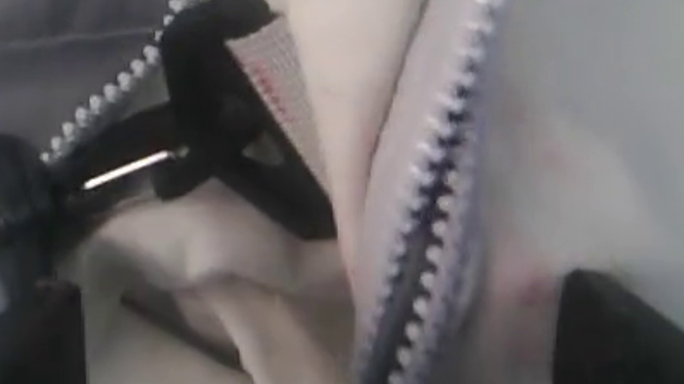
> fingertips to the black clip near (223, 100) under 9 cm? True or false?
True
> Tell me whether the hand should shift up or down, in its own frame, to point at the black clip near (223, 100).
Up
